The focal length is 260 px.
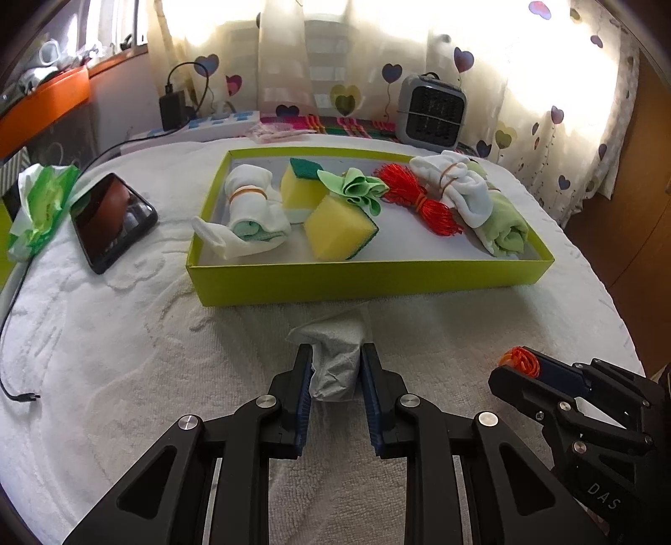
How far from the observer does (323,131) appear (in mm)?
385

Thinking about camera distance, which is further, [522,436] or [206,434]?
[522,436]

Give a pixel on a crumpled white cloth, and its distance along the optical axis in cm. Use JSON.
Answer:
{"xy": [336, 361], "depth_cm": 11.1}

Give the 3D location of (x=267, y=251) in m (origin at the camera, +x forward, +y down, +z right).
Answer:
(0.166, -0.022, -0.045)

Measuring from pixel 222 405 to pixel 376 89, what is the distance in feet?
1.79

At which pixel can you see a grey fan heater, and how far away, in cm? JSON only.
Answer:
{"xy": [432, 111], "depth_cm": 32.8}

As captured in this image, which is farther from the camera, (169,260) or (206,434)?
(169,260)

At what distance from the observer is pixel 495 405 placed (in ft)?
0.40

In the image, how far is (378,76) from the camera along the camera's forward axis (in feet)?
1.22

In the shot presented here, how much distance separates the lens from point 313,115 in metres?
0.43

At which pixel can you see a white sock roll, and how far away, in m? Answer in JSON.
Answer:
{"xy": [252, 206], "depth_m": 0.149}

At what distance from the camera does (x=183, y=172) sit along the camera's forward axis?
23.1cm

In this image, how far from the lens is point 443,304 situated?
0.539 ft

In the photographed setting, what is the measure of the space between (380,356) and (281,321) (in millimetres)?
59

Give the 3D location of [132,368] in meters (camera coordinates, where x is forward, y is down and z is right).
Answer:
(0.108, 0.048, -0.116)

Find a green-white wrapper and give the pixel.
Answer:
(40,206)

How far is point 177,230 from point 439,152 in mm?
409

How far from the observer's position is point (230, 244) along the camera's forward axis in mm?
130

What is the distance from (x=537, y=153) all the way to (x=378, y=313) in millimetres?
859

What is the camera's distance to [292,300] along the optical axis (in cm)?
14.5

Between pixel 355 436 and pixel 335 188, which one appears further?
pixel 335 188

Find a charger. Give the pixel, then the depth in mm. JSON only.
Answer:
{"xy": [172, 109], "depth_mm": 283}

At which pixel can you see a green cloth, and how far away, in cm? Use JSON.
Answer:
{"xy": [357, 189], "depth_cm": 16.1}
